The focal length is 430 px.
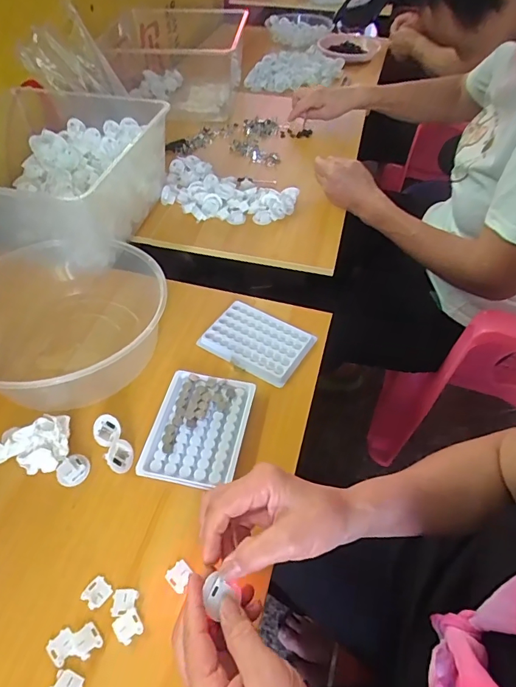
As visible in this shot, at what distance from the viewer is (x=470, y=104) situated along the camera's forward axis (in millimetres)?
938

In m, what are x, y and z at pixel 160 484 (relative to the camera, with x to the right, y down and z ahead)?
(-0.096, 0.140, 0.428)

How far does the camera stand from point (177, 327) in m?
0.57

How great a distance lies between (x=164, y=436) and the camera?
45.5cm

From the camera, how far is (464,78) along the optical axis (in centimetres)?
90.1

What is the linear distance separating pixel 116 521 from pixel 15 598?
0.10 m

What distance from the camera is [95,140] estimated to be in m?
0.73

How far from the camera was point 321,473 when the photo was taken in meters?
1.01

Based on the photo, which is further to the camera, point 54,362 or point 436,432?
point 436,432

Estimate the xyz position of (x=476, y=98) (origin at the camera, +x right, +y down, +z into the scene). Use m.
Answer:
(0.464, -0.521, 0.915)

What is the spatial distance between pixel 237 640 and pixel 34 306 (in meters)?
0.47

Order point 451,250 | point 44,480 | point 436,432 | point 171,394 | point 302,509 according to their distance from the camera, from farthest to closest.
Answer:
1. point 436,432
2. point 451,250
3. point 171,394
4. point 44,480
5. point 302,509

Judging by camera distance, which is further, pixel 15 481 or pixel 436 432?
pixel 436 432

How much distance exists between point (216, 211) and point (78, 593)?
571 millimetres

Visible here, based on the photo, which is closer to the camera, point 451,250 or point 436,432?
point 451,250

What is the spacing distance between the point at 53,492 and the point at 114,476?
0.06 metres

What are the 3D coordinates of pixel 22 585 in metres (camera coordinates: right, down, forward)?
(-0.207, 0.213, 0.379)

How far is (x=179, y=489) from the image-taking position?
42.3 centimetres

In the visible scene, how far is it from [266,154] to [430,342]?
519 millimetres

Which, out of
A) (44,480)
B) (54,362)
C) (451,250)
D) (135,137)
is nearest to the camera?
(44,480)

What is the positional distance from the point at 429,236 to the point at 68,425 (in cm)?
56.6

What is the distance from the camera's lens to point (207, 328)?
22.82 inches

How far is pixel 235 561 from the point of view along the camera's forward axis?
31.8cm
